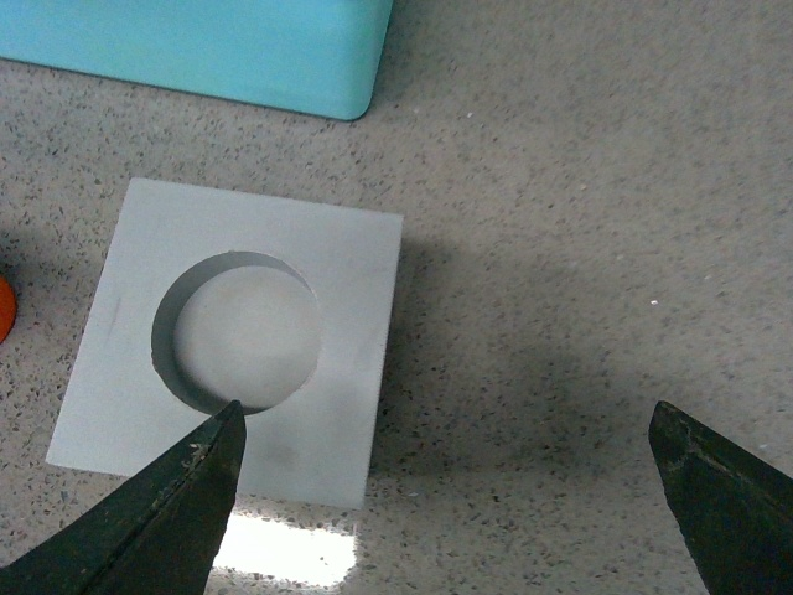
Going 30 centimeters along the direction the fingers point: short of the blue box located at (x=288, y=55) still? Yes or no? no
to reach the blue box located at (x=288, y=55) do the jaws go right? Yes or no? no
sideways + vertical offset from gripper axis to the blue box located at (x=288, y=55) left: 5.4 centimeters, up: 5.7 centimeters
